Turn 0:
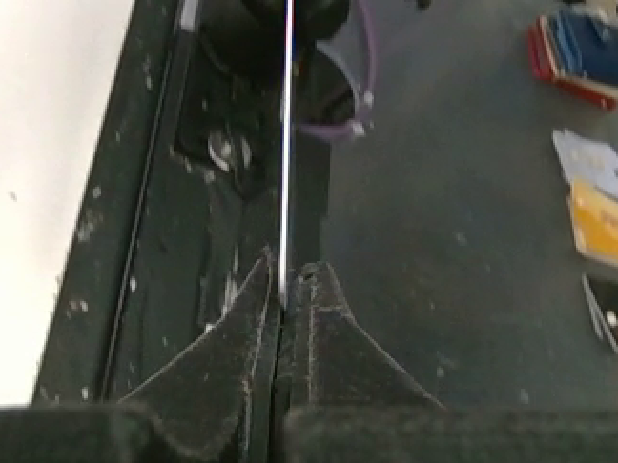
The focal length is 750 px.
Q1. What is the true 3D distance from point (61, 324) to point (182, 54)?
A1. about 0.213 meters

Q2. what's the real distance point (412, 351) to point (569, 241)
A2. about 0.230 meters

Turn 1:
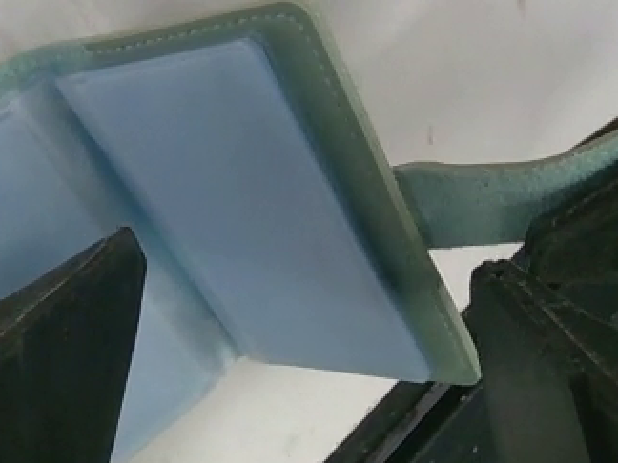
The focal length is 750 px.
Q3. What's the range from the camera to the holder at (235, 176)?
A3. about 0.156 meters

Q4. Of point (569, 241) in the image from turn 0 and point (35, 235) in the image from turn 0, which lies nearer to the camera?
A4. point (35, 235) in the image from turn 0

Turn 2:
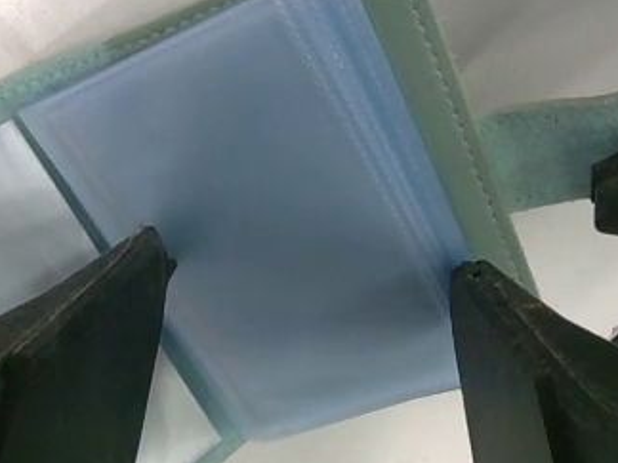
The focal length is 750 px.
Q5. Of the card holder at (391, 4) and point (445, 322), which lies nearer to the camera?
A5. the card holder at (391, 4)

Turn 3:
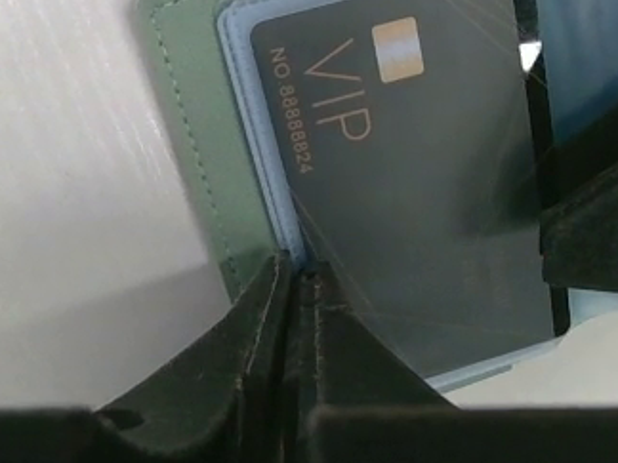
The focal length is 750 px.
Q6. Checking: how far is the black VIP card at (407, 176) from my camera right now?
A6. about 0.149 meters

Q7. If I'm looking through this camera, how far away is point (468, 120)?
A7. about 0.148 meters

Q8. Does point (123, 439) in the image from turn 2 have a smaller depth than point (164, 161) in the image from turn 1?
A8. yes

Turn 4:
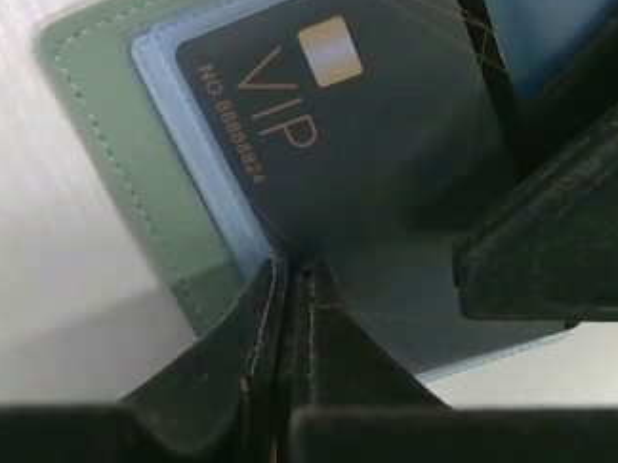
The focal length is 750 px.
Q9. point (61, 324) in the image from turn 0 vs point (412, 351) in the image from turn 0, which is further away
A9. point (412, 351) in the image from turn 0

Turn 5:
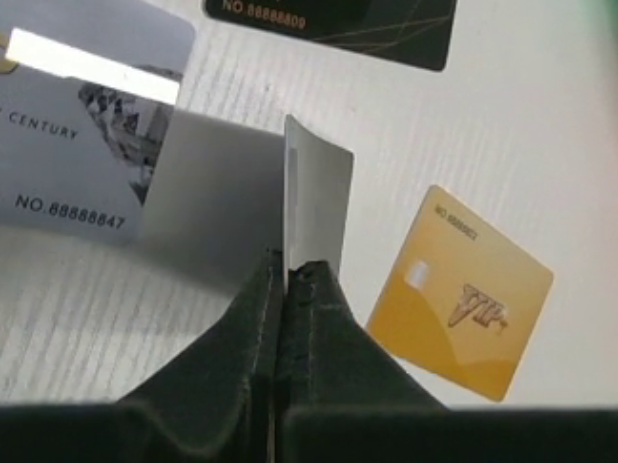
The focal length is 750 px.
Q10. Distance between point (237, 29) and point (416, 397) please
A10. about 0.121 meters

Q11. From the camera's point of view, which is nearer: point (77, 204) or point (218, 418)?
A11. point (218, 418)

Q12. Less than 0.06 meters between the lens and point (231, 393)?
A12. no

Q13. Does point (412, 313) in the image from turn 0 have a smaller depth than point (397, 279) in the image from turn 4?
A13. no

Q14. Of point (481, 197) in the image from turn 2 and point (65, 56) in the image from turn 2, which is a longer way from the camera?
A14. point (65, 56) in the image from turn 2

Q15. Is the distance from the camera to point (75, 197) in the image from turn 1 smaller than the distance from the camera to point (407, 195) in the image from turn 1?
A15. no

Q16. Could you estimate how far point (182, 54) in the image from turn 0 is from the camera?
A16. about 0.516 meters

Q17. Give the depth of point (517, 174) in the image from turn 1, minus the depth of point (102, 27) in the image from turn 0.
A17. -0.361 meters

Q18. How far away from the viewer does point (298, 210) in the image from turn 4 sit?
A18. about 0.147 meters

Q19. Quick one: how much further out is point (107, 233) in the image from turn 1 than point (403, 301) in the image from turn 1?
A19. about 0.027 meters

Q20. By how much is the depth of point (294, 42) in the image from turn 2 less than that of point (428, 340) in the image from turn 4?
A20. 0.043 meters

